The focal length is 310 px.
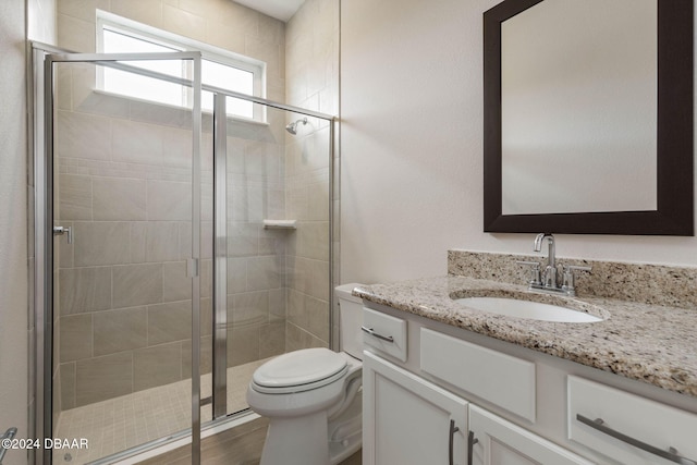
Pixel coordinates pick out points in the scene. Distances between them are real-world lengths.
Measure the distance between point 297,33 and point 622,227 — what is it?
102 inches

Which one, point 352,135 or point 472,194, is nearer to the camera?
point 472,194

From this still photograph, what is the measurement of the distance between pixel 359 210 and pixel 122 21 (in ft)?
6.62

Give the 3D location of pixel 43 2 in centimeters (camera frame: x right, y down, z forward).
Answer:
(-144, -109, 148)

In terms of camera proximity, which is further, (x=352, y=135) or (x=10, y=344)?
(x=352, y=135)

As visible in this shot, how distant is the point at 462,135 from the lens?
136 cm

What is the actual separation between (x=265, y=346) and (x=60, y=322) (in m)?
1.07

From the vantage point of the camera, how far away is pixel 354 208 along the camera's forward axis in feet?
6.64

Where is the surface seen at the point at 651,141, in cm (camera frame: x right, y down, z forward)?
(86, -26, 89)

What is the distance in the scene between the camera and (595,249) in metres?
1.00

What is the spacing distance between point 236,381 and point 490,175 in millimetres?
1835

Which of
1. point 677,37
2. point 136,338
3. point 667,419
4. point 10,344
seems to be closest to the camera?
point 667,419

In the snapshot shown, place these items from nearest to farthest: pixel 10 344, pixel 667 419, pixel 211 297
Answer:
pixel 667 419
pixel 10 344
pixel 211 297

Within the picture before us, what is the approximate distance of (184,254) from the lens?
1.47 metres

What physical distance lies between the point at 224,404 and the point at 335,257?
3.66ft

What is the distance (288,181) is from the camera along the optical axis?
215 centimetres

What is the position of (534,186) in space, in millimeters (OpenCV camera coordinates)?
(680, -167, 1145)

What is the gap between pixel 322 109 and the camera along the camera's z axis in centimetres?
230

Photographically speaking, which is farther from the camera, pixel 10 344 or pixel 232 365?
pixel 232 365

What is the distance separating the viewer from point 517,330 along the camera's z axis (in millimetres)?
653

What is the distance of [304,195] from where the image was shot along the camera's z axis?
2172mm

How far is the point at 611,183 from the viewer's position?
963 mm

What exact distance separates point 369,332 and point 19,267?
52.4 inches
